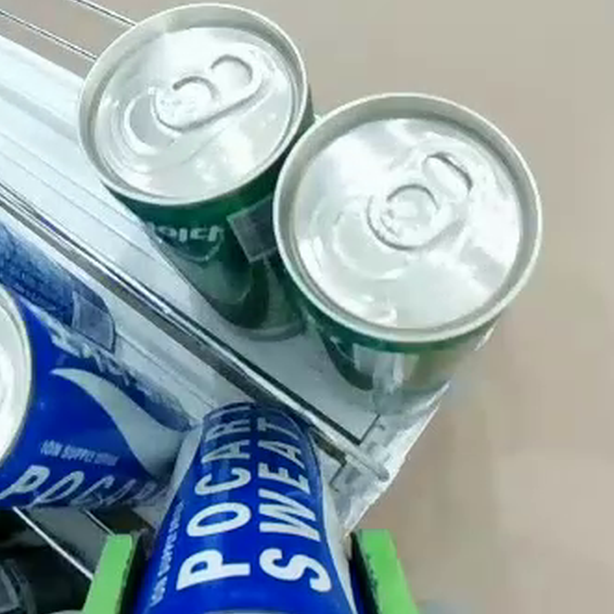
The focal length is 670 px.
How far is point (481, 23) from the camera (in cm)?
28.2
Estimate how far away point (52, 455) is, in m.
0.142
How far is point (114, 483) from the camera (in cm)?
18.4
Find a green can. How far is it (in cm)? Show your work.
Position in the image: (407, 219)
Edge pixels: (296, 147), (494, 318)
Size in the image = sqrt((494 - 296)**2 + (318 - 147)**2) = 262 px
Physical size ~ 5.1 cm
Distance = focal length * physical size / size in the image = 670 * 5.1 / 262 = 13.0 cm
